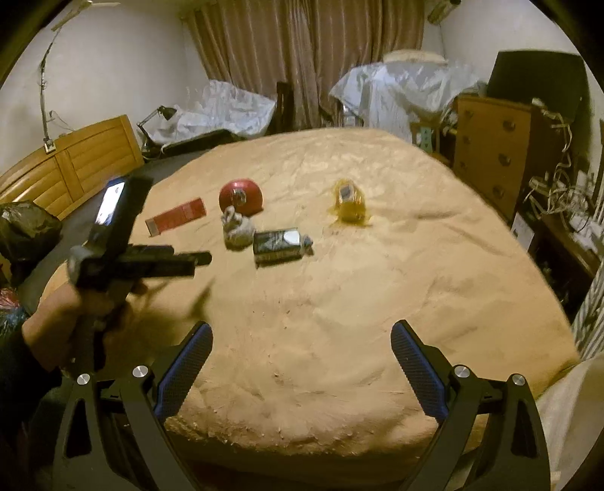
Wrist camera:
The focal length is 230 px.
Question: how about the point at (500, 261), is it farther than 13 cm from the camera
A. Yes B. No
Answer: A

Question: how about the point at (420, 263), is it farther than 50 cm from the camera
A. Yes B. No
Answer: B

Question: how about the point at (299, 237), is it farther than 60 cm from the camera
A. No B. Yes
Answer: A

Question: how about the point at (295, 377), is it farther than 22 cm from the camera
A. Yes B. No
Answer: B

